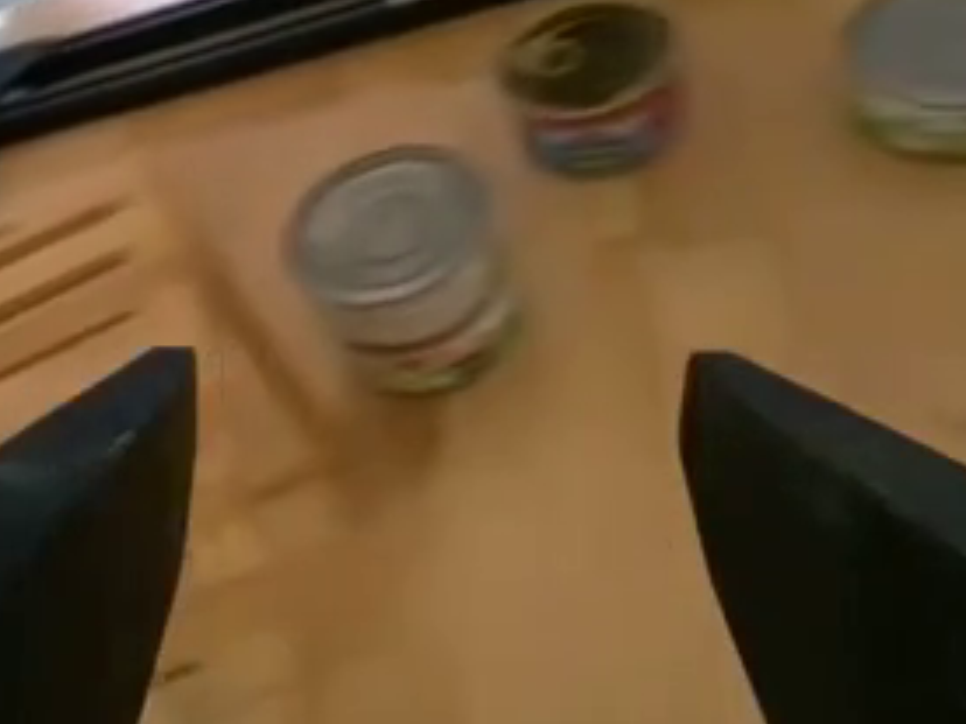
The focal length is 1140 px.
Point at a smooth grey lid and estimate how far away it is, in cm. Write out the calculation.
Pixel: (390, 222)
Edge pixels: (298, 269), (477, 180)
Apparent span = √((477 − 298)² + (269 − 180)²) = 200 px
True span ≈ 7.9 cm
Depth = focal length × true span / apparent span = 1140 × 7.9 / 200 = 45.0 cm
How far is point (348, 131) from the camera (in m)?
0.601
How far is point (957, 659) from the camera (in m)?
0.067
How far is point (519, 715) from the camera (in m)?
0.366
